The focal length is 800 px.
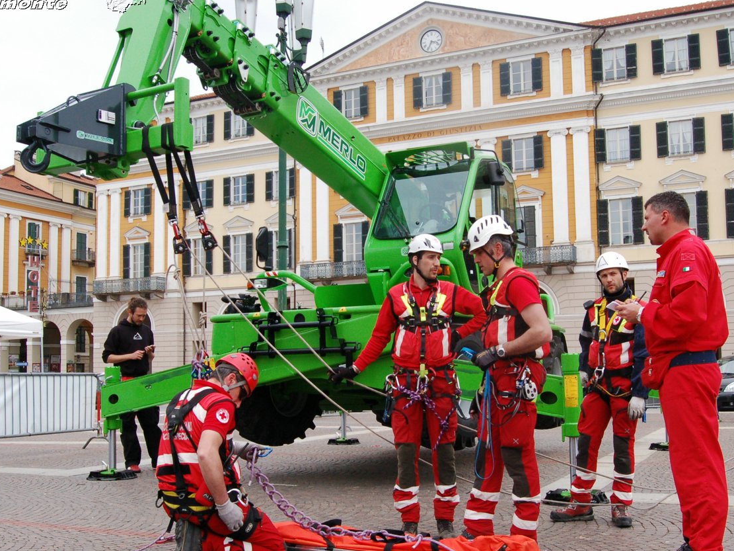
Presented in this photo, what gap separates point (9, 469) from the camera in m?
10.4

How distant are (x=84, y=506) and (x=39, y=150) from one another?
3.25m

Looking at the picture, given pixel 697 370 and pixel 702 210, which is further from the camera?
pixel 702 210

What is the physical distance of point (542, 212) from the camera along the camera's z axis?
128ft

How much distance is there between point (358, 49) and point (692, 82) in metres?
17.1

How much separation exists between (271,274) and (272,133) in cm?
147

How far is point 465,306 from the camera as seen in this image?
19.0ft

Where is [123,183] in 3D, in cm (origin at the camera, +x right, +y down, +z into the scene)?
(-1518, -570, 5035)

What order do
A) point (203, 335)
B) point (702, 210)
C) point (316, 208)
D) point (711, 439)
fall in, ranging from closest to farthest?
1. point (711, 439)
2. point (203, 335)
3. point (702, 210)
4. point (316, 208)

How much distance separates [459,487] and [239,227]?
131ft

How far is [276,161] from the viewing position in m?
45.4

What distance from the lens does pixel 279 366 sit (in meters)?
7.38

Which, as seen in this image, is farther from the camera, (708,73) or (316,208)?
(316,208)

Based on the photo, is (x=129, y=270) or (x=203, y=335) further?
(x=129, y=270)

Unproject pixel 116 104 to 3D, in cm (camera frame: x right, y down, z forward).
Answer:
(-203, -138, 657)

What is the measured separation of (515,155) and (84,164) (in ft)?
115

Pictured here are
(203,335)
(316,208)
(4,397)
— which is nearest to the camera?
(203,335)

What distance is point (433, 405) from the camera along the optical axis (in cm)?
551

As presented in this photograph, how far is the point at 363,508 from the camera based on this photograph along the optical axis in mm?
6720

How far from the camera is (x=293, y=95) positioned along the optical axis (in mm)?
8187

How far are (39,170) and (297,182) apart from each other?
126 feet

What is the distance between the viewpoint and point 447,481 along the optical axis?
545 centimetres

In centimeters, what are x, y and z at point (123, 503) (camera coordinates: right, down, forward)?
(-226, 212, 741)
